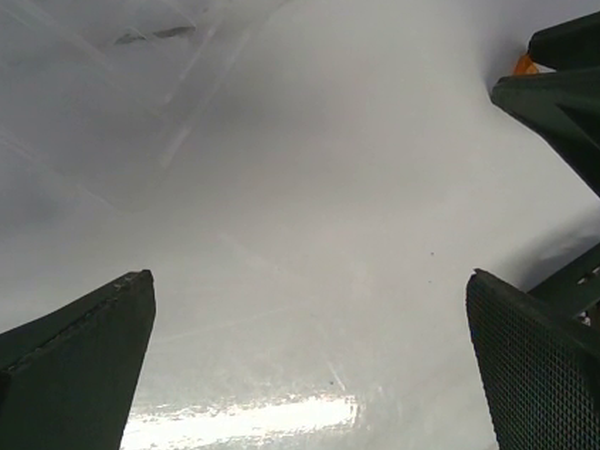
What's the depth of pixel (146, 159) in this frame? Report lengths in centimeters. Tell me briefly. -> Around 18.3 centimetres.
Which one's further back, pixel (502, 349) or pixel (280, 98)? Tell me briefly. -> Pixel (280, 98).
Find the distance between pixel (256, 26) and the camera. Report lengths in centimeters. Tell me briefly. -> Around 19.4 centimetres.
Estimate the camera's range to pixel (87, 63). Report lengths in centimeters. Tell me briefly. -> About 17.1 centimetres from the camera.
